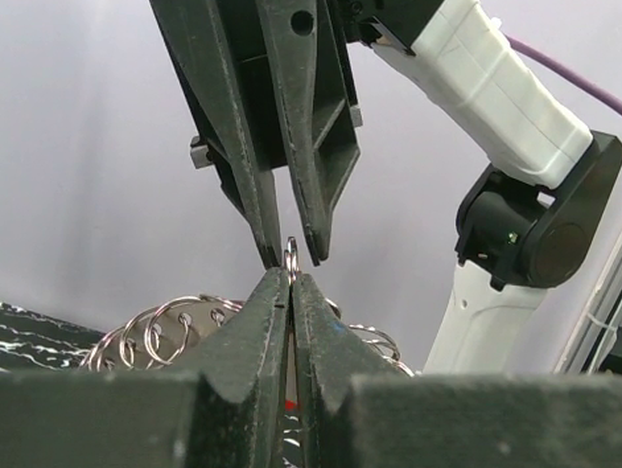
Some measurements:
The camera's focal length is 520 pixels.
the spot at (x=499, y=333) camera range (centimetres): 45
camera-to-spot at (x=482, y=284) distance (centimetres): 44
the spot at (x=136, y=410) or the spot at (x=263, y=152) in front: spot at (x=136, y=410)
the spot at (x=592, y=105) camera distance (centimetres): 68
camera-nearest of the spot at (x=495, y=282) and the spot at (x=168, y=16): spot at (x=168, y=16)
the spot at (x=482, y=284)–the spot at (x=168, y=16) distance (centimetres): 35
